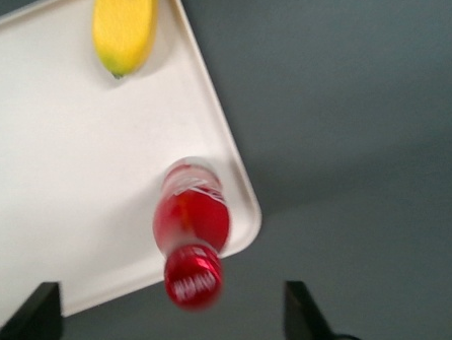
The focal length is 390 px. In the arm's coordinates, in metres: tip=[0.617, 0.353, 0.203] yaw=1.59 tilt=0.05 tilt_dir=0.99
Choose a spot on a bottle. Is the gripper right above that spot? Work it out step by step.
Bottle: pixel (192, 213)
Going straight down, the gripper lands at: (171, 246)
Gap right in the image ≈ 0.012 m
Gap up in the image ≈ 0.003 m
Image right, in the arm's axes = (cos(yaw), sin(yaw)) = (cos(1.59), sin(1.59)) = (-0.019, 1.000)
Image up, in the arm's axes = (-sin(yaw), cos(yaw)) = (-1.000, -0.019)
Move = gap right · image right + gap up · image up = 0.012 · (-0.019, 1.000) + 0.003 · (-1.000, -0.019) = (-0.003, 0.012) m
Target = tip + move = (0.617, 0.353) + (-0.003, 0.012) = (0.614, 0.365) m
Distance to move = √((-0.003)² + 0.012²) = 0.012 m
Lined up (within 0.02 m)? 0.012 < 0.02, so yes
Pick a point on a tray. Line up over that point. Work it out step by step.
Tray: pixel (16, 162)
Going straight down, the gripper lands at: (171, 246)
Gap right in the image ≈ -0.147 m
Gap up in the image ≈ 0.018 m
Image right, in the arm's axes = (cos(yaw), sin(yaw)) = (cos(1.59), sin(1.59)) = (-0.019, 1.000)
Image up, in the arm's axes = (-sin(yaw), cos(yaw)) = (-1.000, -0.019)
Move = gap right · image right + gap up · image up = -0.147 · (-0.019, 1.000) + 0.018 · (-1.000, -0.019) = (-0.015, -0.147) m
Target = tip + move = (0.617, 0.353) + (-0.015, -0.147) = (0.602, 0.206) m
Distance to move = √((-0.015)² + (-0.147)²) = 0.148 m
Already lined up (within 0.02 m)? 0.148 ≥ 0.02, so no
